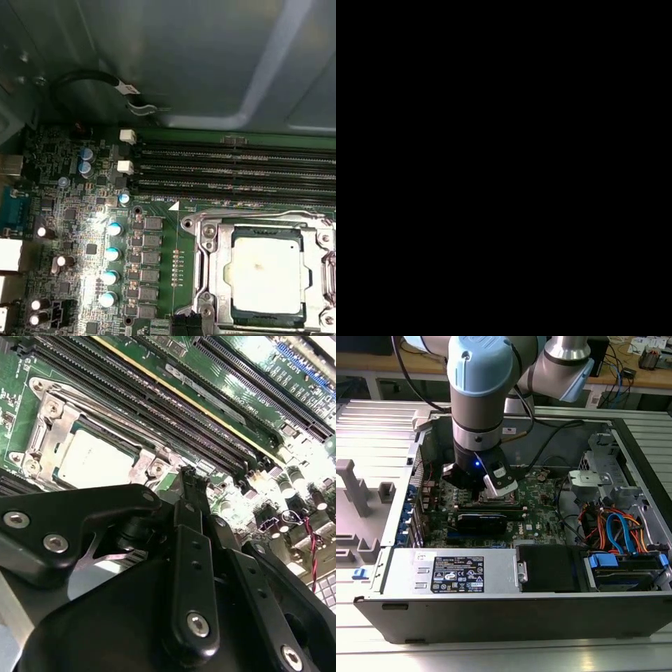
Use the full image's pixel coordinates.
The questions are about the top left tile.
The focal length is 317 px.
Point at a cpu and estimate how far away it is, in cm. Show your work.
Location: (267, 273)
Opposite edges: (223, 275), (300, 275)
Size in the image = 300 − 223 = 77 px
Actual size ≈ 4.4 cm
Distance from the camera = focal length × actual size / size in the image = 317 × 4.4 / 77 = 18.1 cm
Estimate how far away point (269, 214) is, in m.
0.193
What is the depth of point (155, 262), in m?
0.188
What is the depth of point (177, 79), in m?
0.166
